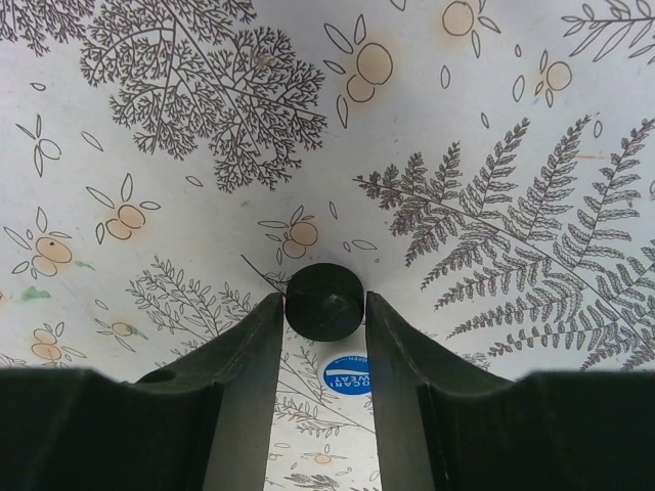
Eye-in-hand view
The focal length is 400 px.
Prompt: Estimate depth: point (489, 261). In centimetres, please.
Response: Roughly 14.8 centimetres.

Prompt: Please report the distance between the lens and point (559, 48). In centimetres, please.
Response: About 10.9 centimetres from the camera.

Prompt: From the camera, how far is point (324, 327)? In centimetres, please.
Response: Approximately 15.0 centimetres.

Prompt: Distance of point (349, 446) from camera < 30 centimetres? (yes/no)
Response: yes

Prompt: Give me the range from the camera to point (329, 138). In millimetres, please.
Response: I'd estimate 124 millimetres.

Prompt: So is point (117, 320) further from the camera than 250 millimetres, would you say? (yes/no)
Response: no

